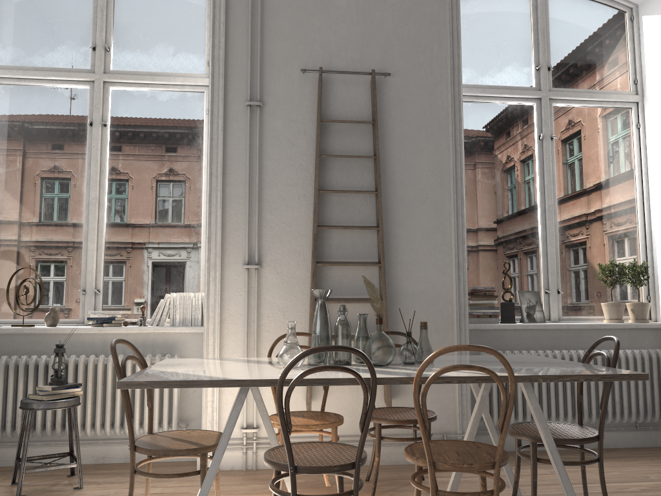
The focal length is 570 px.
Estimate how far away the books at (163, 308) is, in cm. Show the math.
Edge pixels: (169, 294), (159, 325)
Physical span ≈ 24.7 cm
Apparent span = √((169 - 159)² + (325 - 294)²) = 33 px
Depth = focal length · physical span / apparent span = 570 · 24.7 / 33 = 426.6 cm
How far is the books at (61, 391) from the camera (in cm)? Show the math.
Edge pixels: (36, 392), (81, 390)
Physical span ≈ 28.2 cm
Apparent span = √((81 - 36)² + (392 - 390)²) = 45 px
Depth = focal length · physical span / apparent span = 570 · 28.2 / 45 = 357.2 cm
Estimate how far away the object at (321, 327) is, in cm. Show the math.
Edge pixels: (320, 289), (319, 364)
Physical span ≈ 39.6 cm
Apparent span = √((320 - 319)² + (364 - 289)²) = 75 px
Depth = focal length · physical span / apparent span = 570 · 39.6 / 75 = 301.0 cm
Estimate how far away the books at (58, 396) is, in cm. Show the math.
Edge pixels: (28, 398), (82, 393)
Physical span ≈ 34.0 cm
Apparent span = √((82 - 28)² + (398 - 393)²) = 54 px
Depth = focal length · physical span / apparent span = 570 · 34.0 / 54 = 358.9 cm
